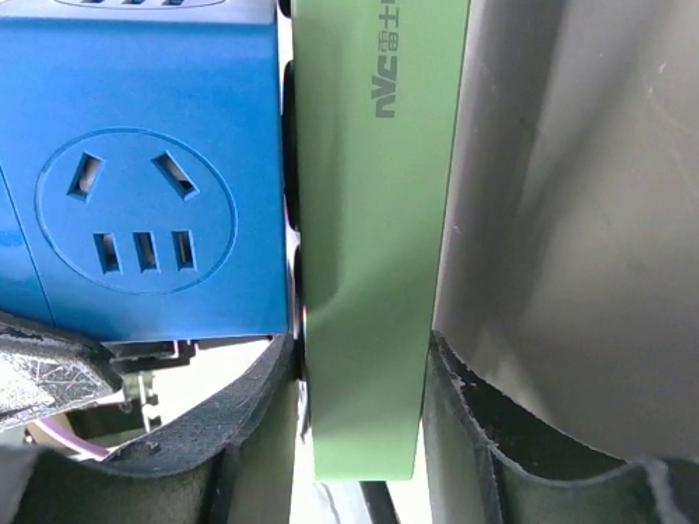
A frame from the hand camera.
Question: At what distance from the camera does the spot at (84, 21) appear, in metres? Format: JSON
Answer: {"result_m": 0.082}

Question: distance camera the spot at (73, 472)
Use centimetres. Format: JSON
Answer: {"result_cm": 4.0}

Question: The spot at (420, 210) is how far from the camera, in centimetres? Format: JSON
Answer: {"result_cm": 10.7}

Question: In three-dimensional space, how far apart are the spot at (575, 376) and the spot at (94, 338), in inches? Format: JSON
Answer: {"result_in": 3.9}

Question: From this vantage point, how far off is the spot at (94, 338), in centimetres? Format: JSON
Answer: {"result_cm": 11.0}

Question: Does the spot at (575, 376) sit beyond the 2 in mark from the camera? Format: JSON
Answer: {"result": true}

